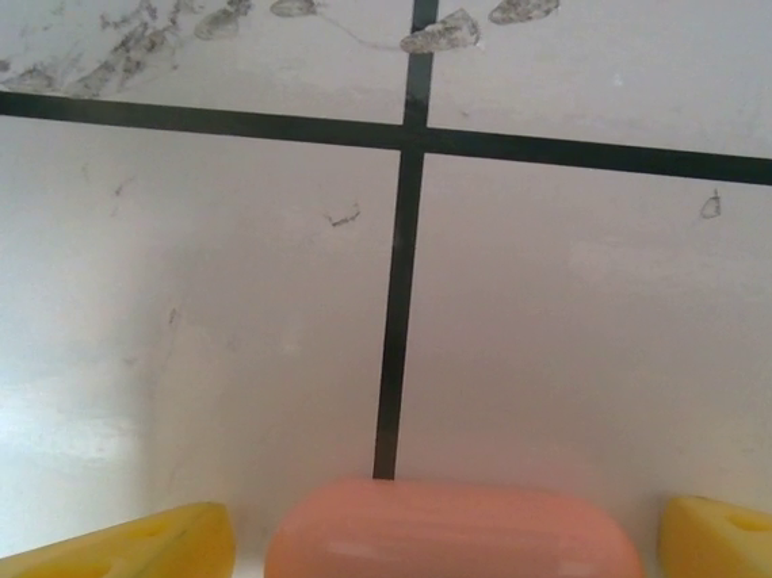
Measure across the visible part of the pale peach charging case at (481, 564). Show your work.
Actual span ≈ 5.7 cm
Edges: (266, 564), (639, 564)
Apparent span = 639 − 266 = 373 px
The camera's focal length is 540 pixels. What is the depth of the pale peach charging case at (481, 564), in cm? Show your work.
Distance = focal length × actual span ÷ apparent span = 540 × 5.7 ÷ 373 = 8.3 cm
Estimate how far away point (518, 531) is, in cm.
7.9
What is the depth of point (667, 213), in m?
0.084
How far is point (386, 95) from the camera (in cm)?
8.4
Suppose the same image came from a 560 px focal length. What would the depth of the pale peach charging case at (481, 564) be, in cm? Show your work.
Distance = focal length × actual span ÷ apparent span = 560 × 5.7 ÷ 373 = 8.6 cm
